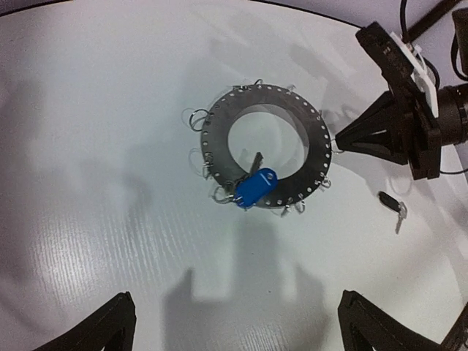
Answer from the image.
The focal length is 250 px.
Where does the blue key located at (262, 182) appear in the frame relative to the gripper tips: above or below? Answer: above
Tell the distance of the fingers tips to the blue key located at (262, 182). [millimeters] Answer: 148
